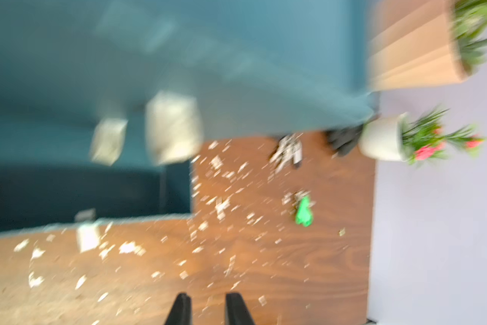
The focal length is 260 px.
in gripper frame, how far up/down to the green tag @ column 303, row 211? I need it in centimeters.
Down: 22.0 centimeters.
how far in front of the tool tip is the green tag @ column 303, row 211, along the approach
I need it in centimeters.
Approx. 31.6 centimeters.
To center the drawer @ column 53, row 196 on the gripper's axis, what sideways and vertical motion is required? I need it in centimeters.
Left: 14.2 centimeters and down: 5.5 centimeters.
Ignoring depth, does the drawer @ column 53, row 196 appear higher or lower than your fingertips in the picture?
Higher.
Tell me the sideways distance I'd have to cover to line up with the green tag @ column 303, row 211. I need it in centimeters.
Right: 18.2 centimeters.
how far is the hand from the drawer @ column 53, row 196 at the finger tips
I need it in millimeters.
Approx. 203 millimeters.
